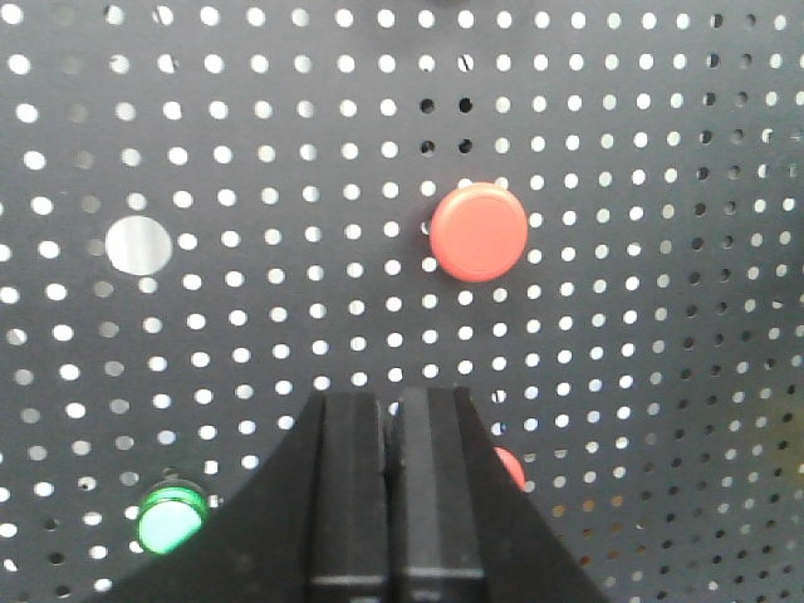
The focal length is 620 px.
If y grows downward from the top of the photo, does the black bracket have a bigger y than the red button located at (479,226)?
yes
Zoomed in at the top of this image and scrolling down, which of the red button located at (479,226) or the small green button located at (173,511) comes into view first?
the red button
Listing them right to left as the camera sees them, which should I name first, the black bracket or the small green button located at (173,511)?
the black bracket
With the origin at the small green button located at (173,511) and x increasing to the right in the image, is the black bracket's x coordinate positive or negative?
positive
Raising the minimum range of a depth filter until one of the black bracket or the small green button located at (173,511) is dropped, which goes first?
the black bracket
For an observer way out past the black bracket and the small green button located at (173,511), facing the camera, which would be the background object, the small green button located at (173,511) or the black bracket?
the black bracket
